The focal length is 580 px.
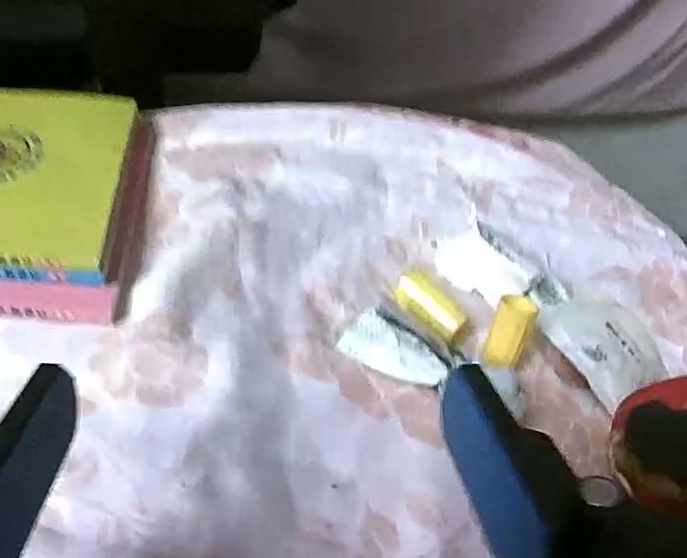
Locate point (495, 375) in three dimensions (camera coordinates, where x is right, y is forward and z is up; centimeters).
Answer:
(5.5, 20.4, -3.5)

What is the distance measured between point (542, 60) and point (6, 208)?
3.481 feet

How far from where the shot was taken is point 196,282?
0.195m

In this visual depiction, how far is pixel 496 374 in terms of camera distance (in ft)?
0.673

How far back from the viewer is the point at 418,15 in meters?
0.941

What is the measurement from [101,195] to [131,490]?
0.118 meters

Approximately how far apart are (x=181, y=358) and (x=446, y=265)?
12.4cm

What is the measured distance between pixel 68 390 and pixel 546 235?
0.782 feet

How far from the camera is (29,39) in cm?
35.5

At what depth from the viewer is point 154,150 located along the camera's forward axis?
10.13 inches

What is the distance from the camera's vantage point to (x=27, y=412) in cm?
8.5

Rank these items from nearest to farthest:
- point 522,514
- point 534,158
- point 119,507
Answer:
1. point 522,514
2. point 119,507
3. point 534,158

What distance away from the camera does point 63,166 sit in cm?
21.4

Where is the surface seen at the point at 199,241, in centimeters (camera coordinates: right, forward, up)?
(-5.3, 21.0, 1.4)

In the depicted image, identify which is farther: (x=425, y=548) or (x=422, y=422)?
(x=422, y=422)

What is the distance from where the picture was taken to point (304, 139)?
0.268 m

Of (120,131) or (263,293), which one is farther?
(120,131)

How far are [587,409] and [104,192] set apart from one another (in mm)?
204

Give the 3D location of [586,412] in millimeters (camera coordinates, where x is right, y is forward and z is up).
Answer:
(94, 206, -52)

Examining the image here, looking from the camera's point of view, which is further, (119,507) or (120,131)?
(120,131)

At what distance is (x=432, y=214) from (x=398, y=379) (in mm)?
95

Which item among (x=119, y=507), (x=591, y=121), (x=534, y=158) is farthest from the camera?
(x=591, y=121)

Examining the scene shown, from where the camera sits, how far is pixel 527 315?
0.655ft
